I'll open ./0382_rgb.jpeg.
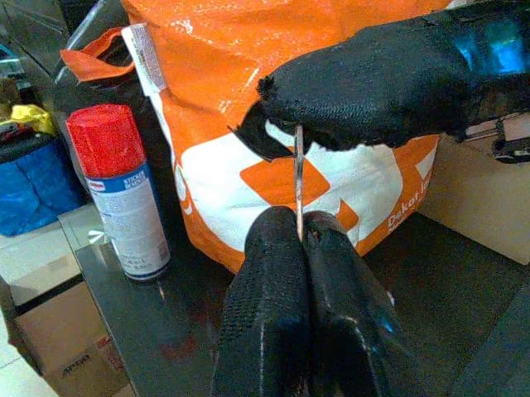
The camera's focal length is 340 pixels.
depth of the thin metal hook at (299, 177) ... 4 in
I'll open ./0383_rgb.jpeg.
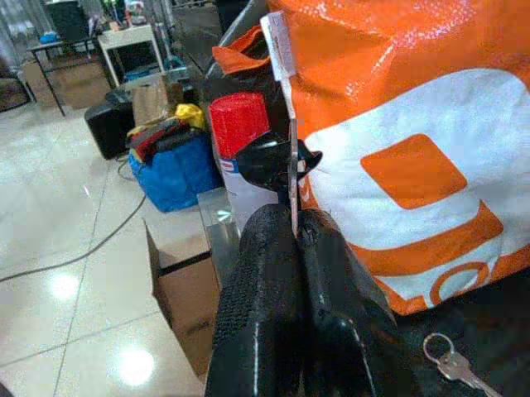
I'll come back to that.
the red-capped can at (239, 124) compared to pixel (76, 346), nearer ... the red-capped can at (239, 124)
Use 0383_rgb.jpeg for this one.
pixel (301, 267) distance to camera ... 3 in
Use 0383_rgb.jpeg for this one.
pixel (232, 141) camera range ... 13 in
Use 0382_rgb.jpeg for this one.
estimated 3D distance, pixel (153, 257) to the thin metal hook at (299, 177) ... 12 in
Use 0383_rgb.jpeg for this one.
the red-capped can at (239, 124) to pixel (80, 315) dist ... 41 in
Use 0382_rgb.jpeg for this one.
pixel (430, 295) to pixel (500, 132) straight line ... 12 in
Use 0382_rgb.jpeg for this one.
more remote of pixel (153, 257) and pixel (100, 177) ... pixel (153, 257)
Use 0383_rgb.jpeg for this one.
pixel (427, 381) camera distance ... 11 in
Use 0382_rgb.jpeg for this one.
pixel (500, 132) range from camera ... 4 in
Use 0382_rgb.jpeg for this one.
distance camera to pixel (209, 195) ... 11 in
